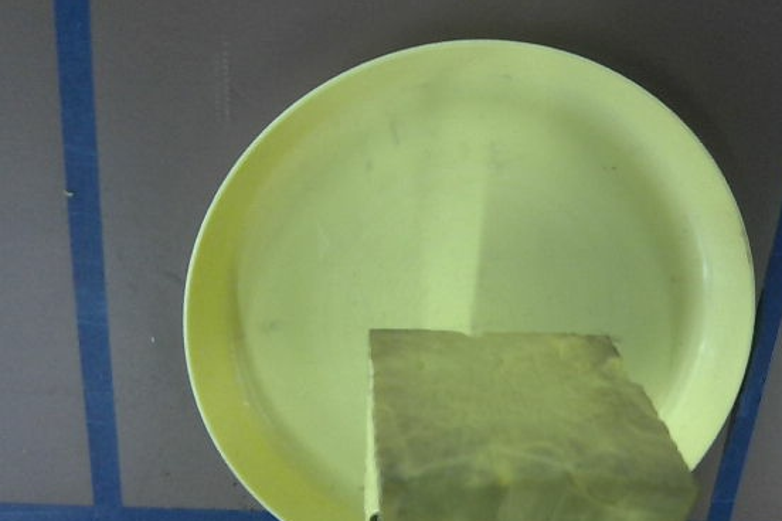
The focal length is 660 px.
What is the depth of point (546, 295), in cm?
22.8
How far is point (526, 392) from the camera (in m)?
0.14
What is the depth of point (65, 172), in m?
0.20
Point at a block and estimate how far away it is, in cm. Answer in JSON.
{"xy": [516, 473], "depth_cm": 11.6}
